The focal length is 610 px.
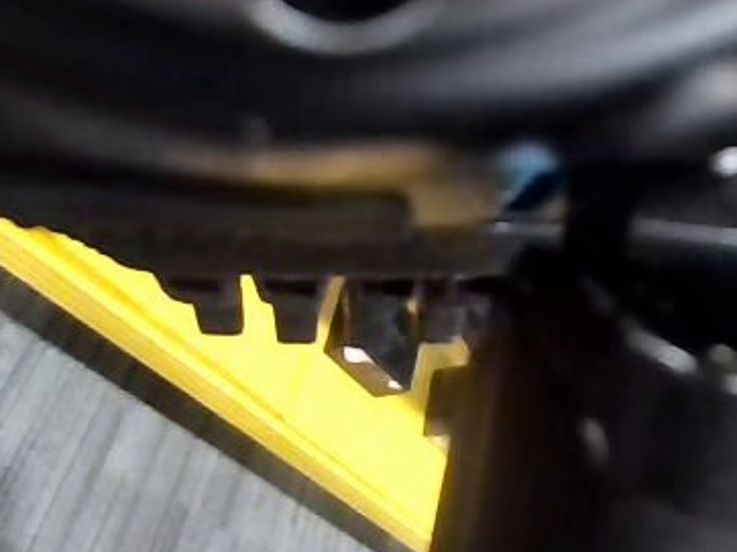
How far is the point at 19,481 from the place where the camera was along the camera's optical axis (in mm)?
622

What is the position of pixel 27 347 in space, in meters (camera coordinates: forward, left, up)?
(0.665, 0.383, -0.079)

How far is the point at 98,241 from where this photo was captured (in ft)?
0.218

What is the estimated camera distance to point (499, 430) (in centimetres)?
5.2

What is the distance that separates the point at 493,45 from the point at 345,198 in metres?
0.018

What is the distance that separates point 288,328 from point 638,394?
82 millimetres

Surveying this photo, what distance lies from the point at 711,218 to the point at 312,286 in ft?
0.201

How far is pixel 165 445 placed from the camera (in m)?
0.776

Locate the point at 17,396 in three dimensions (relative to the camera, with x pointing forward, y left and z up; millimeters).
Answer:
(642, 386, -131)

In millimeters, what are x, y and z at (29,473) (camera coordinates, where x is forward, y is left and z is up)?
(632, 376, -216)

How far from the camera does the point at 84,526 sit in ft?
2.185

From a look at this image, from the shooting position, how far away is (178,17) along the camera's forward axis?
4.5 centimetres

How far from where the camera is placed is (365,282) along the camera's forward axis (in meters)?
0.091

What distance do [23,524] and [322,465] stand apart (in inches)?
13.14

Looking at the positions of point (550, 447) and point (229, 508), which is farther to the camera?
point (229, 508)

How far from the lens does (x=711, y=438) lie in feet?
0.132

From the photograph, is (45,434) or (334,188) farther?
(45,434)

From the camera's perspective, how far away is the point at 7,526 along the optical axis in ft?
1.971

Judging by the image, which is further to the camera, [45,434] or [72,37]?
[45,434]

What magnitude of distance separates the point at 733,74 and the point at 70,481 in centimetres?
76.6
